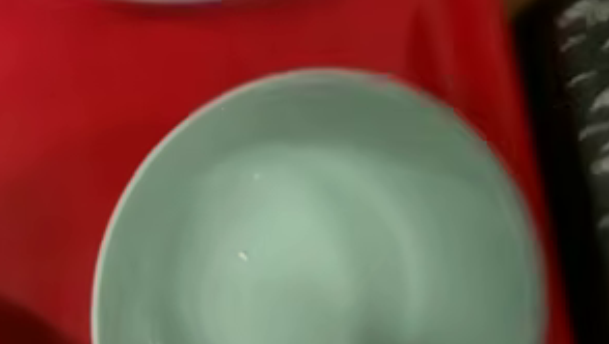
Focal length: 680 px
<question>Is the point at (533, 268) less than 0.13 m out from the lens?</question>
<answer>No</answer>
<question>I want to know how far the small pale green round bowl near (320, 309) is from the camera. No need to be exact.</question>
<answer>Around 0.21 m</answer>
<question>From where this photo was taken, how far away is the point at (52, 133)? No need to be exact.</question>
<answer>Around 0.19 m</answer>
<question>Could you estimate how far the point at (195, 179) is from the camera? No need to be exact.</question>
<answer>Around 0.19 m</answer>
